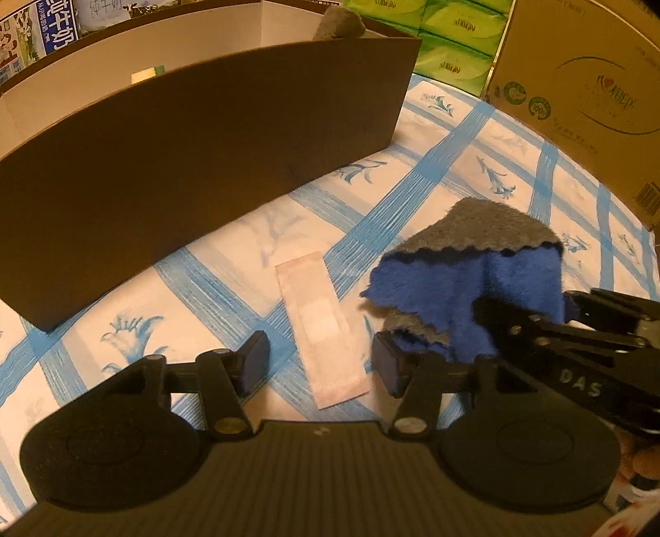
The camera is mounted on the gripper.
(1) Camera-to-dark brown open box range? Answer in cm.
Solution: 15.0 cm.
(2) How wide does the hand have to open to take the flat pale pink packet? Answer in cm.
Solution: 3.2 cm.
(3) distance camera the grey cloth
Answer in cm.
Solution: 14.6 cm.
